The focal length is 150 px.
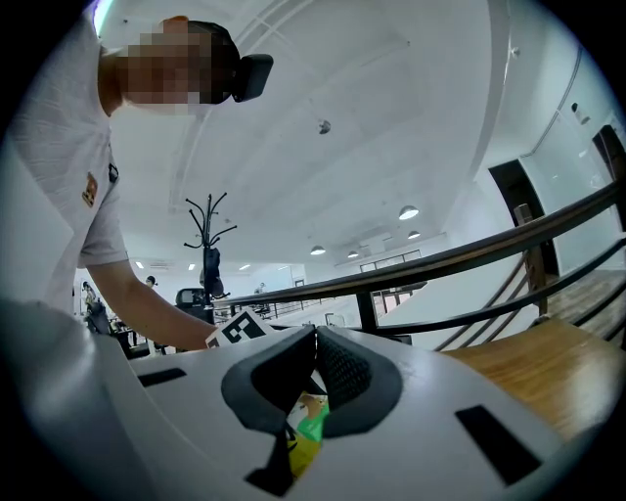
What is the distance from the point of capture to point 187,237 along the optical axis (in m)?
5.064

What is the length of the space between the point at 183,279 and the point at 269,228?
5.848 meters

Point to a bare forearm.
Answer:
(131, 295)

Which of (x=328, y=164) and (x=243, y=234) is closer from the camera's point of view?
(x=328, y=164)

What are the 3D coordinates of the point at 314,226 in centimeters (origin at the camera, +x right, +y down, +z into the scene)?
(7.9, -108.1, 653.8)

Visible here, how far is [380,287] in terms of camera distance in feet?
1.743

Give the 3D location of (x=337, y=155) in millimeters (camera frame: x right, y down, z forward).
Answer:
(643, -2437, 3352)

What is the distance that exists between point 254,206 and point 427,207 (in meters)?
7.688

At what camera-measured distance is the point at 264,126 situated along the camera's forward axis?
2.349 m

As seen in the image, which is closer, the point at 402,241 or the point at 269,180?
the point at 269,180

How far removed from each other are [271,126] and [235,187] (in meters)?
1.978

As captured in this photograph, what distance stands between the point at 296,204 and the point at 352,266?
5.302 metres

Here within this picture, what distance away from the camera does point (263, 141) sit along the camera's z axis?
104.57 inches

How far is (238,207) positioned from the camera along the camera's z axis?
14.578 ft

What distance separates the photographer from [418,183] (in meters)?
4.503

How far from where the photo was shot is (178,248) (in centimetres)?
550.1

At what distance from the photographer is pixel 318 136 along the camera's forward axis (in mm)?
2798

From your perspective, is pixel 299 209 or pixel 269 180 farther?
pixel 299 209
